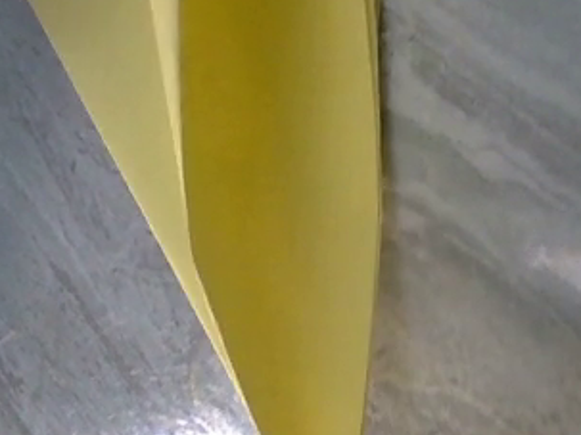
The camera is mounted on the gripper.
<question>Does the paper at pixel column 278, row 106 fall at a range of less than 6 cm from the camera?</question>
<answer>No.</answer>
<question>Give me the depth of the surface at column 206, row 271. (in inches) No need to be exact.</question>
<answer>4 in.</answer>
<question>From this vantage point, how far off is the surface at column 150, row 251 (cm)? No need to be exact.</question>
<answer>14 cm.</answer>
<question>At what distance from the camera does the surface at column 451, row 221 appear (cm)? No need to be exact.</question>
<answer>8 cm.</answer>
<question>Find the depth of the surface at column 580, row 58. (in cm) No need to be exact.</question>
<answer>7 cm.</answer>
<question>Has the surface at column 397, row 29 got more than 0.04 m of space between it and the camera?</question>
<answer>Yes.</answer>
